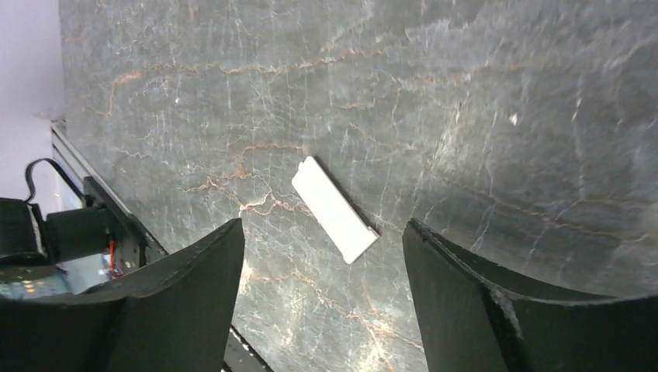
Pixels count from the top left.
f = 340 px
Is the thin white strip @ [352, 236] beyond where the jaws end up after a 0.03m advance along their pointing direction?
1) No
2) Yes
1
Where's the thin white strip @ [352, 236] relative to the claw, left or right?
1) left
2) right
2
